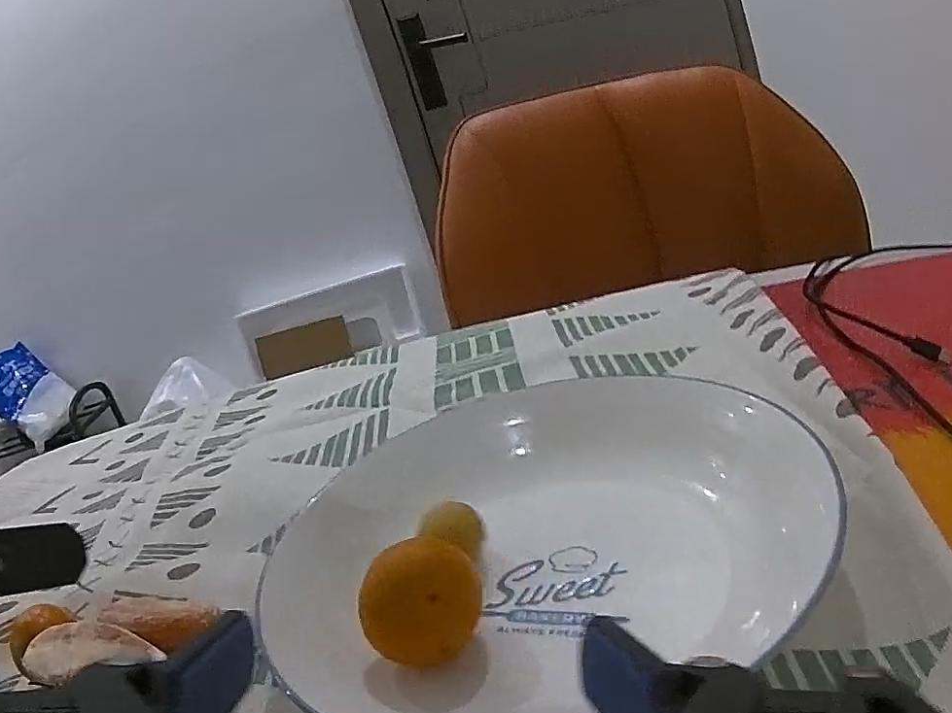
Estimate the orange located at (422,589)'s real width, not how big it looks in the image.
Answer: Around 4.0 cm across.
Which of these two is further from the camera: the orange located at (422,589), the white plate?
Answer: The white plate, by depth.
